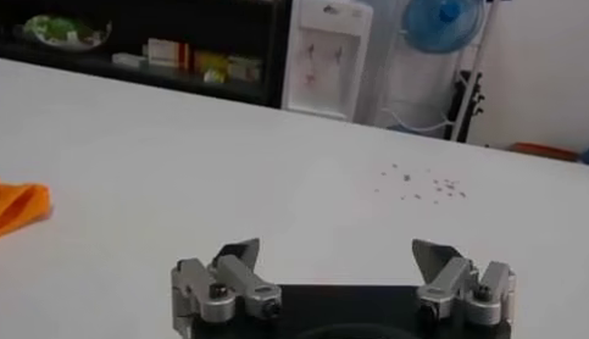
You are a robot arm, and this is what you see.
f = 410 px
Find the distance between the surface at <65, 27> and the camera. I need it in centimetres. 172.3 cm
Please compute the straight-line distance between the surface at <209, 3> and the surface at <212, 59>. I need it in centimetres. 24.1 cm
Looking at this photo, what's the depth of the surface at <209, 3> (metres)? 1.767 m
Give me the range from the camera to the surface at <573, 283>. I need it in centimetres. 36.4 cm
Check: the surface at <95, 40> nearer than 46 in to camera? nope
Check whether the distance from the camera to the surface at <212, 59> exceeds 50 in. yep
